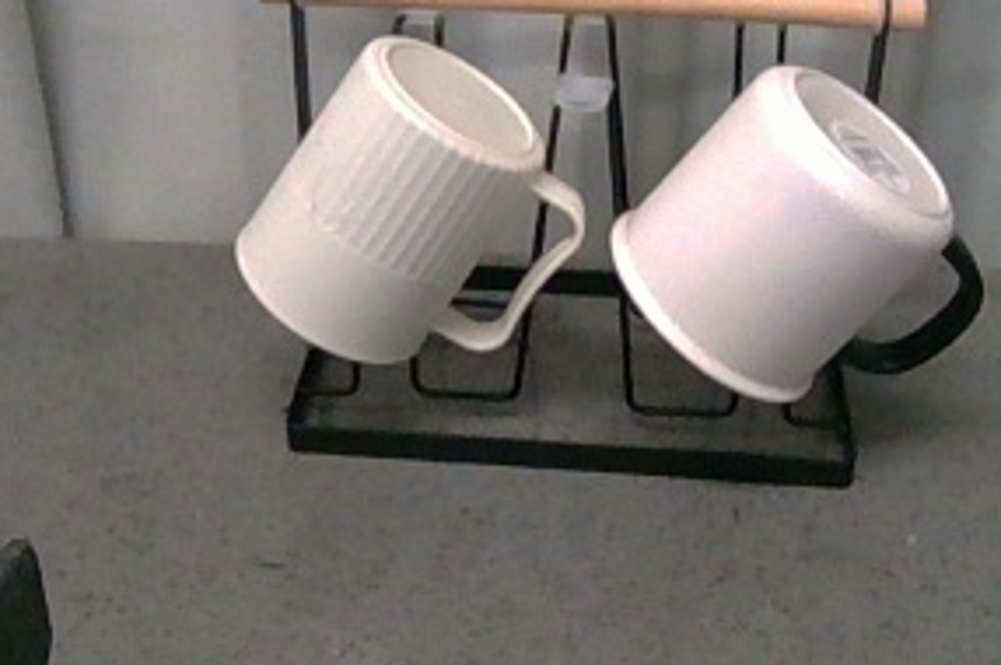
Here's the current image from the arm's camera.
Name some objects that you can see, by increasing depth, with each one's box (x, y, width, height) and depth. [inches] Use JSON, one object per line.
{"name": "white mug", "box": [612, 66, 372, 336], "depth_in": 18.4}
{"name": "white mug", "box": [234, 35, 350, 329], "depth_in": 19.2}

